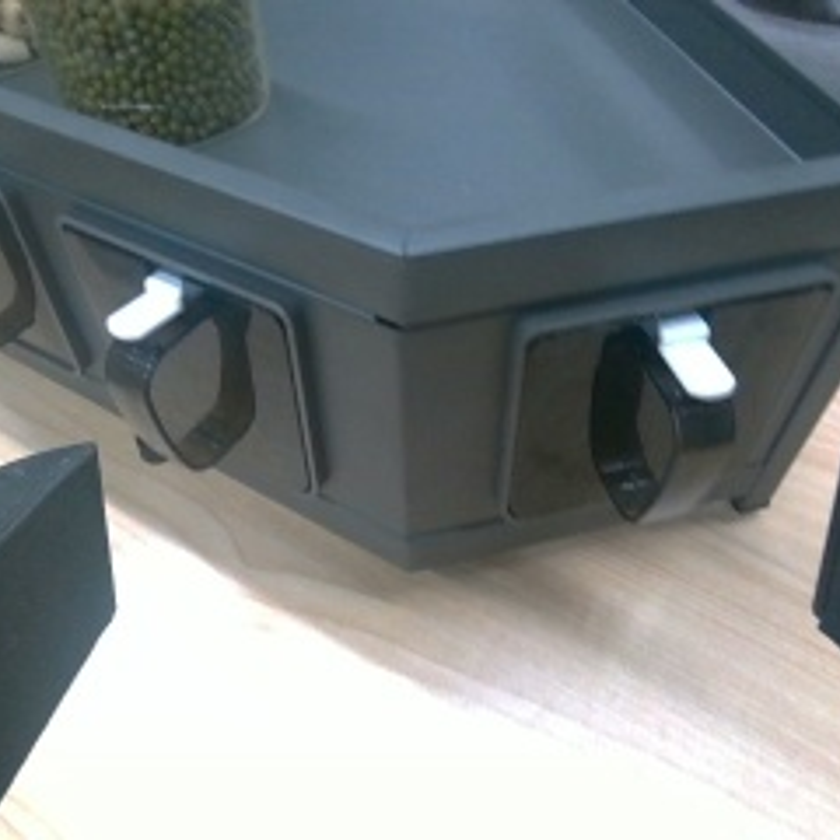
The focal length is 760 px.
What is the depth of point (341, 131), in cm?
21.0
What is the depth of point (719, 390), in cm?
16.3
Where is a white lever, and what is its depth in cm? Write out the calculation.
Position in the image: (680, 330)
Edge pixels: (673, 317), (715, 401)
Apparent size = √((715 - 673)² + (401 - 317)²) = 94 px
Physical size ≈ 2.1 cm
Distance = focal length × physical size / apparent size = 760 × 2.1 / 94 = 17.0 cm
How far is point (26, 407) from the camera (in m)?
0.322
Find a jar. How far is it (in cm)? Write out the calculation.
Position in the image: (155, 61)
Edge pixels: (54, 71), (264, 71)
Apparent size = 264 - 54 = 210 px
Physical size ≈ 5.4 cm
Distance = focal length × physical size / apparent size = 760 × 5.4 / 210 = 19.5 cm
